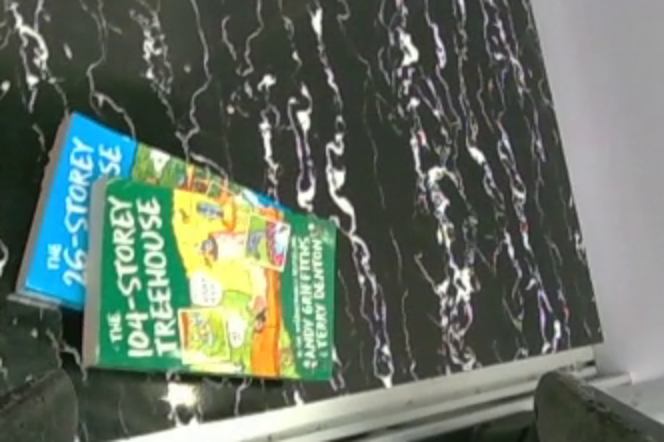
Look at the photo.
(1) Along the image's horizontal axis, which side of the blue book at (89, 155) do the jaws fall on?
Solution: right
(2) From the camera's view, is the green book at (205, 281) positioned to the right of the gripper?
Solution: no
(3) Down or up in the picture: which way must the blue book at (89, 155) go to end up at the green book at (205, 281)?
Solution: down
(4) If the gripper moves 30 inches straight forward, do its fingertips undershoot the position level with the blue book at (89, 155)?
Solution: no
